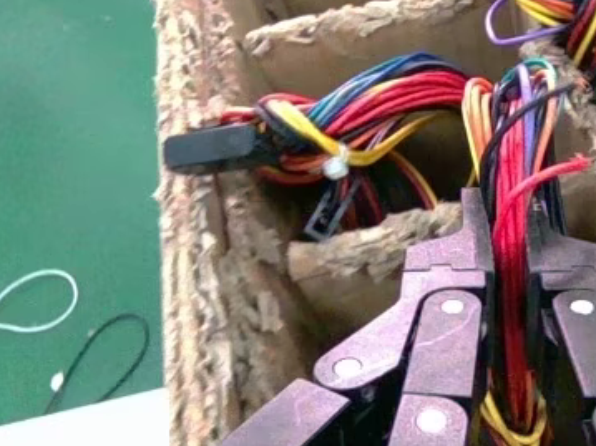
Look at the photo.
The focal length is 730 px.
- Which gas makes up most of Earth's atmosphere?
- Nitrogen makes up most of Earth's atmosphere.
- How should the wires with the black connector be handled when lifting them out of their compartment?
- Lift gently, without snagging or yanking
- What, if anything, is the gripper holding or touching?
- It is holding a bundle of colorful wires.
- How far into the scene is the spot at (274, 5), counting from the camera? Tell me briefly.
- Roughly 309 mm.
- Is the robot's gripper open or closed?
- Closed around something
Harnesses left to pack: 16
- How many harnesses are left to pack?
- There are 16 harnesses left to pack.
